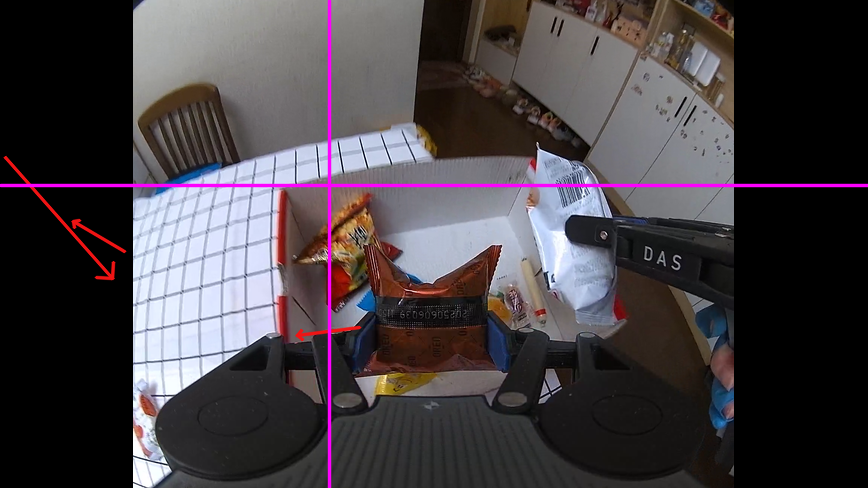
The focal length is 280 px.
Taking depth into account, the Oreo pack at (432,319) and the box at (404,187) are 7.0 in apart.
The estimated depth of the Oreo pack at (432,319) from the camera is 4.5 in.
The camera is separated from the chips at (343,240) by 9.1 in.
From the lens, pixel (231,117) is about 29.3 in away.
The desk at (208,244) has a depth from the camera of 11.2 in.
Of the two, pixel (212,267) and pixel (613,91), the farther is pixel (613,91).
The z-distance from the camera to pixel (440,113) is 68.3 in.
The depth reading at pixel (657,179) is 42.0 in.
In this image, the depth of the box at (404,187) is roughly 10.4 in.
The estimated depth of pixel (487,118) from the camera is 69.7 in.
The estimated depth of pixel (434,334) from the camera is 4.5 in.
